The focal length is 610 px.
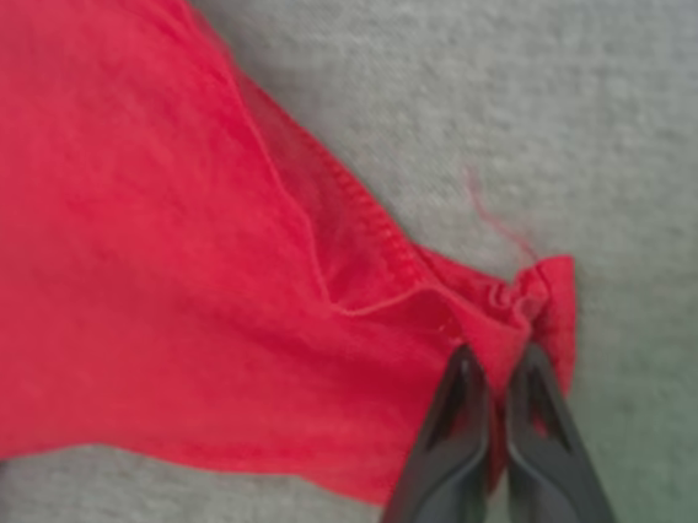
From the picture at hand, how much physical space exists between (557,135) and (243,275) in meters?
0.06

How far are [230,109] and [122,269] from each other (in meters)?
0.04

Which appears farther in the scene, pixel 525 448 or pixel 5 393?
pixel 5 393

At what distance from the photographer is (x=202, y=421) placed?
0.11 m

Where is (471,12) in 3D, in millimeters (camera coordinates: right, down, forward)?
(23, -47, 116)

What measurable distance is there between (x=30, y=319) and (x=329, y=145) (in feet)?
0.21

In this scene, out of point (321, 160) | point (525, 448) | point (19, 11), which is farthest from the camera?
point (19, 11)

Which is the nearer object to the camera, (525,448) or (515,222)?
(525,448)

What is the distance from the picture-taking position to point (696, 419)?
0.09 meters

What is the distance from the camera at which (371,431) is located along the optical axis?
0.10 m

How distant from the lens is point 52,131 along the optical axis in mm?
130

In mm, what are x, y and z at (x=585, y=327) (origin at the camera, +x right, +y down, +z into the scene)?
(40, 11, 98)

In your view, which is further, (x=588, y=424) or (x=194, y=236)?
(x=194, y=236)

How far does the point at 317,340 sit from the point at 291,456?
2.1 cm

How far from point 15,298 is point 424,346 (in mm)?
77

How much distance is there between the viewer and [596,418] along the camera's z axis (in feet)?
0.31

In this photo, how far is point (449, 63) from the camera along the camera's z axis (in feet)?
0.38

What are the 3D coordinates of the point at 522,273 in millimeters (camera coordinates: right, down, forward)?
(30, 2, 102)

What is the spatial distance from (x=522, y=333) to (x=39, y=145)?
0.10 meters

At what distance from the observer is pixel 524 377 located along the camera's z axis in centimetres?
8.4

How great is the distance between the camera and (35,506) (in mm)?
125

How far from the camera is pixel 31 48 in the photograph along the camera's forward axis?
0.444ft

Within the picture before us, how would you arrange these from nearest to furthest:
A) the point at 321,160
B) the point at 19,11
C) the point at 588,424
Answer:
the point at 588,424 → the point at 321,160 → the point at 19,11
